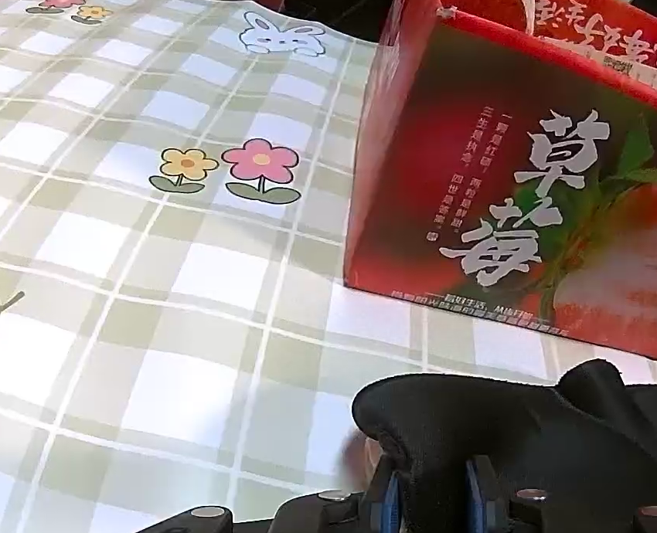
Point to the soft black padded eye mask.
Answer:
[596,437]

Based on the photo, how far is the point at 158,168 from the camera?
29.2 cm

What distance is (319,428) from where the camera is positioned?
201mm

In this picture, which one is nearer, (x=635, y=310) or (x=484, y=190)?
(x=484, y=190)

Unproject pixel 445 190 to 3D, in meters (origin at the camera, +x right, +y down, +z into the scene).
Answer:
(0.044, -0.029, 0.216)

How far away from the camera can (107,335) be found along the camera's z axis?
21.2 cm

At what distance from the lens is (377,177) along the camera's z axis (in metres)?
0.219

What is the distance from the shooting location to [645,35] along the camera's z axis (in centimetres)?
35.9

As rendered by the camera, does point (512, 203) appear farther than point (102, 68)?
No

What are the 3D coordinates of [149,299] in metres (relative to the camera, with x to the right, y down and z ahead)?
(-0.074, 0.012, 0.229)

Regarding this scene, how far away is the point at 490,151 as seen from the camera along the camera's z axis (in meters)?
0.202

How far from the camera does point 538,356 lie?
251 mm

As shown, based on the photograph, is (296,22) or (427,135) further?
(296,22)

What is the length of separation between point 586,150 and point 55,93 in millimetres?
306

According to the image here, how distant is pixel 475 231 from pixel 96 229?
0.167 metres

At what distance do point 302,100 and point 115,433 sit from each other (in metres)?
0.259

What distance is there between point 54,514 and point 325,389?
0.110 metres

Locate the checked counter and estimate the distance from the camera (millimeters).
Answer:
(55, 244), 239 millimeters

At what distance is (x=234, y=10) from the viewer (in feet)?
1.583
